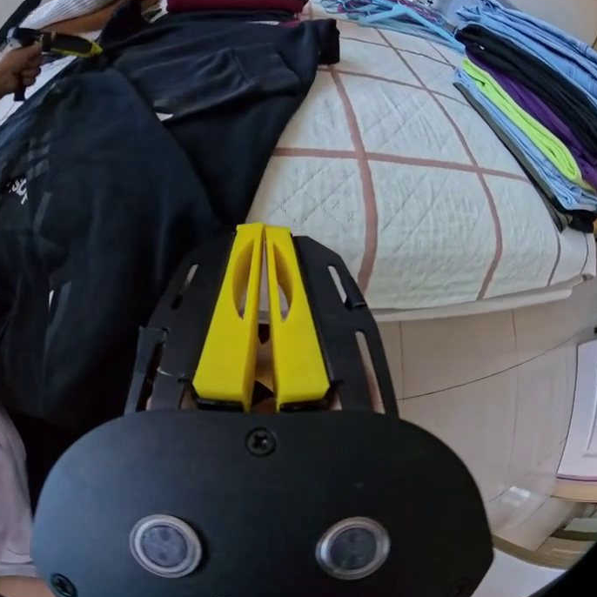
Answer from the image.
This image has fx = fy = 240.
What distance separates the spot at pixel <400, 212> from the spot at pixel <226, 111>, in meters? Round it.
0.24 meters
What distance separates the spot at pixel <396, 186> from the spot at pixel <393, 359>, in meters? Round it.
0.76 meters
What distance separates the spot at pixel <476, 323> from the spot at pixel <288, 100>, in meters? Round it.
1.16 meters
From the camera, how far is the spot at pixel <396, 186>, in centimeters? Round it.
25 centimeters
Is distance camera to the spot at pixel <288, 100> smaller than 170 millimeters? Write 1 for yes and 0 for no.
0
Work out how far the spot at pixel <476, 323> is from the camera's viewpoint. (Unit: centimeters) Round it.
96 centimeters
